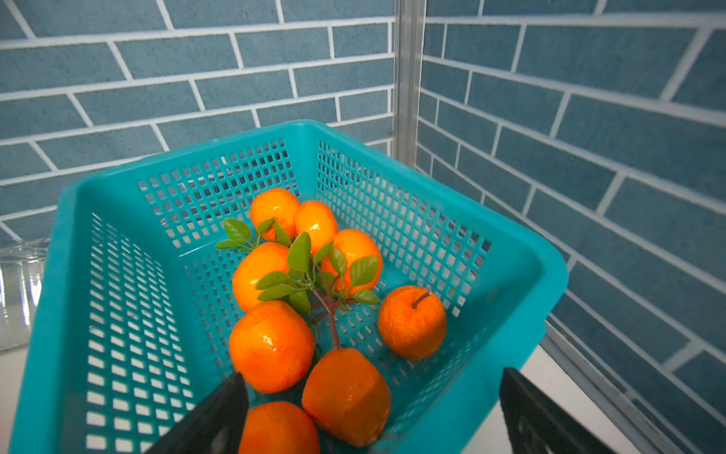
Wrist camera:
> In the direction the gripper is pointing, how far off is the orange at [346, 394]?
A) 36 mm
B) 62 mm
A
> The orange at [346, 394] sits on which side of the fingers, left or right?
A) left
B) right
A
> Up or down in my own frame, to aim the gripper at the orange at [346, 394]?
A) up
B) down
B
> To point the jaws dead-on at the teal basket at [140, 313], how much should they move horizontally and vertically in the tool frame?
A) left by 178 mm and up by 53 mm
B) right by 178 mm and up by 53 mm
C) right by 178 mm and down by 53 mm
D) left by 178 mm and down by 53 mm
D
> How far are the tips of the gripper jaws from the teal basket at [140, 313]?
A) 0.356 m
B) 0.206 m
B
